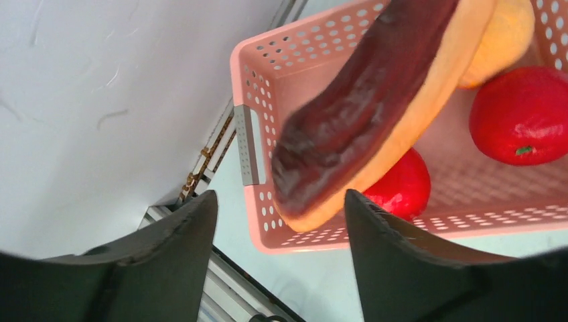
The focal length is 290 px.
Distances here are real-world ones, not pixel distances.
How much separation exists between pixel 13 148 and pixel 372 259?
0.994ft

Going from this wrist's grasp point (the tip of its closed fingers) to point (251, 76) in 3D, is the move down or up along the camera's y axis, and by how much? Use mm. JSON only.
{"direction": "up", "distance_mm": 108}

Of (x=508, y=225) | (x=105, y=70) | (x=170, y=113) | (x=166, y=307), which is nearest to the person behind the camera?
(x=166, y=307)

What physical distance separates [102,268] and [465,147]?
31.1 cm

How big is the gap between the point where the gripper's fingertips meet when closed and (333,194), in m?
0.052

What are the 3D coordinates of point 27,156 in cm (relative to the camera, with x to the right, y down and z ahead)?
(-23.2, -0.5, 25.5)

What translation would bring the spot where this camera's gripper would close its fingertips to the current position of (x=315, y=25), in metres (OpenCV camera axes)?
(0.031, -0.147, 0.124)

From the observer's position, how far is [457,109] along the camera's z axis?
0.938 feet

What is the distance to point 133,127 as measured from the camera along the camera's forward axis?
0.329 meters

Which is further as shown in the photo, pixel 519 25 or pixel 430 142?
pixel 430 142

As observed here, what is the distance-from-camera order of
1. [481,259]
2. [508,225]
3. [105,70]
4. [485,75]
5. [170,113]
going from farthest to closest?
[170,113], [105,70], [485,75], [508,225], [481,259]

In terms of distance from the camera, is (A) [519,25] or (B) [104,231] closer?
(A) [519,25]

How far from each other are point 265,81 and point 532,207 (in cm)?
28.5

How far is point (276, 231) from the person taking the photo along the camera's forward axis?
28.4cm

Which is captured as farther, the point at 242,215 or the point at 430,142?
the point at 242,215

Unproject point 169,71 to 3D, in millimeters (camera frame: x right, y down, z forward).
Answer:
(-134, -103, 328)

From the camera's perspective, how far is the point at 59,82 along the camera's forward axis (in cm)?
24.5

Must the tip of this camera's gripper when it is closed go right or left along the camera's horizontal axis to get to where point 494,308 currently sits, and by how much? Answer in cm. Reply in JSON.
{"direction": "right", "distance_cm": 3.8}

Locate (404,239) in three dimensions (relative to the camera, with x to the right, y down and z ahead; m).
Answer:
(0.035, 0.023, 0.084)

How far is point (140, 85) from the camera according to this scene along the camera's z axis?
0.309 meters

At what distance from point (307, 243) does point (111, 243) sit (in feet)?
0.636

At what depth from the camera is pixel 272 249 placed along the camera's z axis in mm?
256

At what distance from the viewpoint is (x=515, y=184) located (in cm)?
26.2

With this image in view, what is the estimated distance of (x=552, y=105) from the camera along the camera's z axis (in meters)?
0.206

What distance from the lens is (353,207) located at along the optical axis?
0.127 meters
